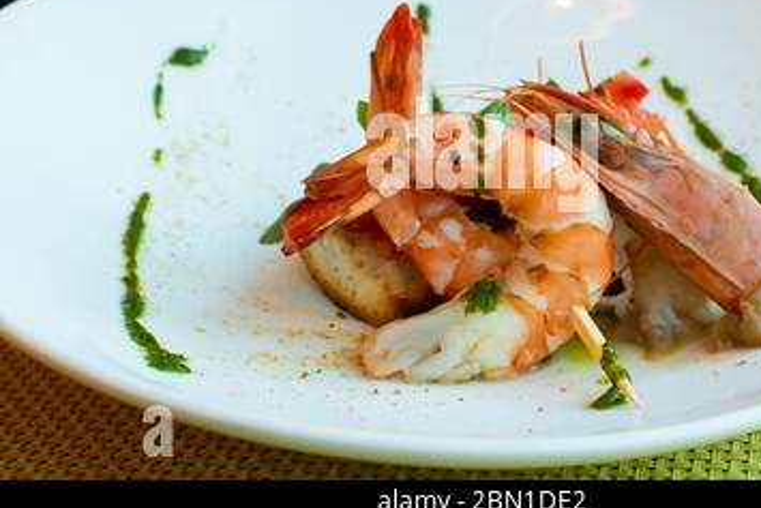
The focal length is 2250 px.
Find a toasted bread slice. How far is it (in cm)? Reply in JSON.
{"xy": [365, 277], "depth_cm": 61.1}
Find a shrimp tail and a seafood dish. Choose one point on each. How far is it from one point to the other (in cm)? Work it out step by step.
Shrimp tail: at (331, 200), depth ≈ 59.5 cm
Seafood dish: at (534, 228), depth ≈ 58.8 cm
Difference across the image ≈ 5.4 cm
Depth difference = 59.5 - 58.8 = 0.7 cm
Total distance = sqrt(difference across the image^2 + depth difference^2) = sqrt(5.4^2 + 0.7^2) = 5.4 cm
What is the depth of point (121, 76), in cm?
69.5
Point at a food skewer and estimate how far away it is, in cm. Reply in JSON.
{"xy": [599, 348], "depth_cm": 57.3}
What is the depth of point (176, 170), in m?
0.682
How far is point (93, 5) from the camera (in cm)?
70.3
